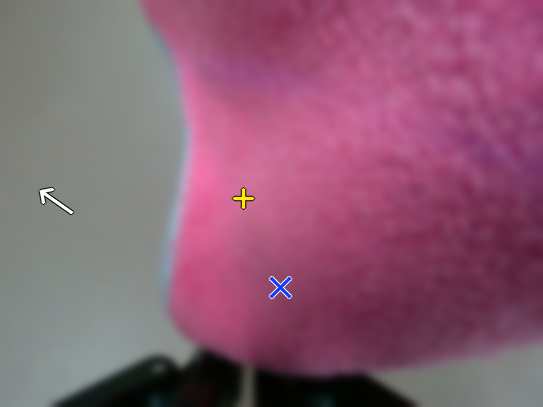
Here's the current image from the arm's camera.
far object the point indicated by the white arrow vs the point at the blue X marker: point indicated by the white arrow
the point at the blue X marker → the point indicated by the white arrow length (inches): 11.4
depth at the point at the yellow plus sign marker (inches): 3.2
